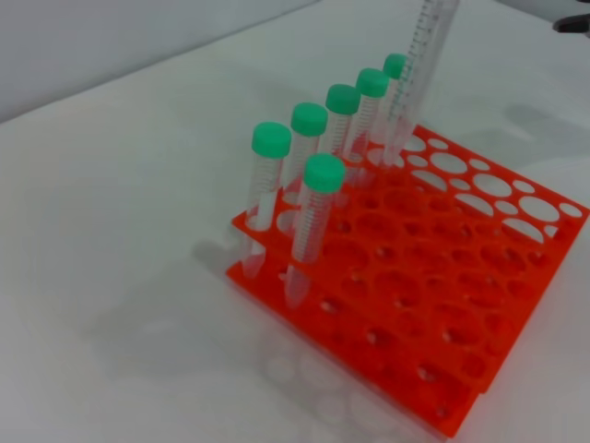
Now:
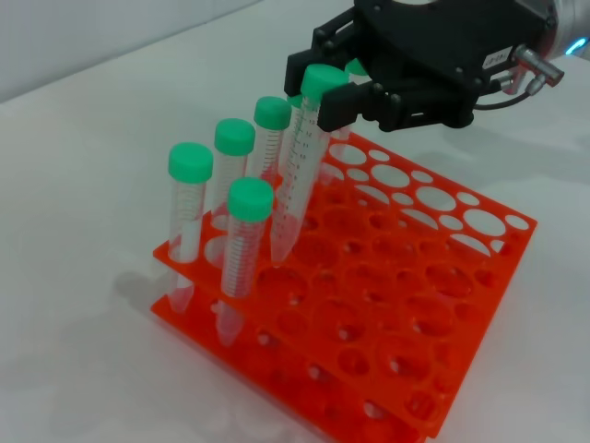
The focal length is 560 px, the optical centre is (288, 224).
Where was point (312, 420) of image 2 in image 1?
[369, 378]
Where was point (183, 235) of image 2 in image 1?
[260, 206]
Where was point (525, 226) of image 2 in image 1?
[579, 214]
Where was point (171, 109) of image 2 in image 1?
[241, 97]
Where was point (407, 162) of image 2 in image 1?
[465, 151]
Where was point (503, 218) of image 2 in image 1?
[557, 205]
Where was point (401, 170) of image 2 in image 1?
[459, 158]
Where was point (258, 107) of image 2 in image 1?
[330, 93]
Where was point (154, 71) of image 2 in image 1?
[225, 61]
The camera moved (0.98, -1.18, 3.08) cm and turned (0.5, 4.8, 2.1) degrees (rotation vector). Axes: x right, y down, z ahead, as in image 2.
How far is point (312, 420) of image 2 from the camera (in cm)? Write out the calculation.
In image 1: (369, 378)
Lens distortion: small
With the camera's turn undone = (369, 378) rotated by (-0.5, -4.8, -2.1) degrees = (327, 380)
Parallax in y = 380 − 420 = -40 px
Pixels from centre = 380 − 224 = 156 px
Depth = (focal length × move down − pixels from centre × move ahead) / parallax = (560 × (-1.18) − 156 × 3.08) / (-40) = (-660.8 − 480.48) / (-40) = -1141.28 / (-40) = 28.5 cm
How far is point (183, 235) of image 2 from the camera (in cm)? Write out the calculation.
In image 1: (260, 206)
Lens distortion: small
With the camera's turn undone = (260, 206) rotated by (-0.5, -4.8, -2.1) degrees = (212, 213)
Parallax in x = 212 − 183 = 29 px
Pixels from centre = 212 − 288 = -76 px
Depth = (focal length × move right − pixels from centre × move ahead) / parallax = (560 × 0.98 − (-76) × 3.08) / 29 = (548.8 − (-234.08)) / 29 = 782.88 / 29 = 27.0 cm
